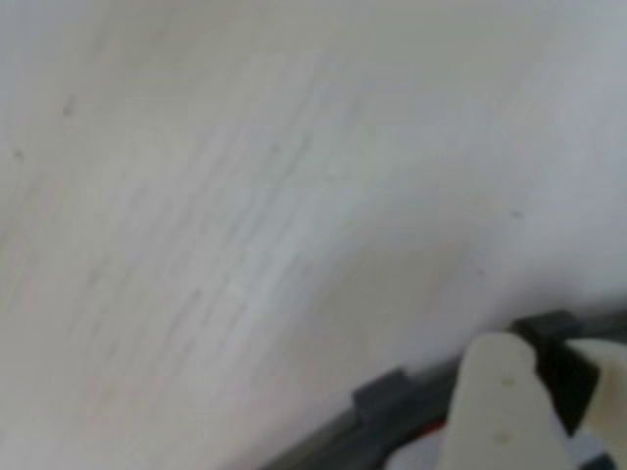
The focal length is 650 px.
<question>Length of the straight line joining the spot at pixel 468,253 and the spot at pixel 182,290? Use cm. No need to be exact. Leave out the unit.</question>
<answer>7</answer>
